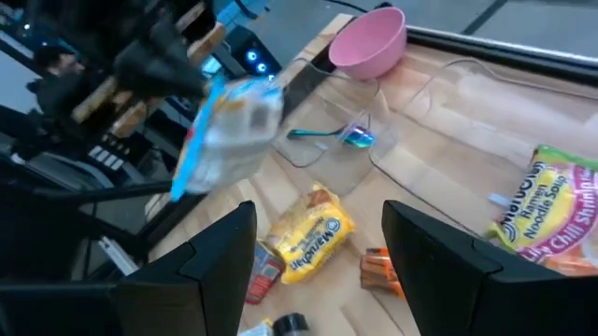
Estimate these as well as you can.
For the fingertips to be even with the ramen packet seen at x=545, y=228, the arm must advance 5 inches.
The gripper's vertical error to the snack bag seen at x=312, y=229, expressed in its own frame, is 7 inches down.
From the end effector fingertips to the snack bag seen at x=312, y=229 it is 13 inches.
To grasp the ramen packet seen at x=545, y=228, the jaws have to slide right.
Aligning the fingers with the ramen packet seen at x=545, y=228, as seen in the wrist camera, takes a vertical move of 4 inches down.
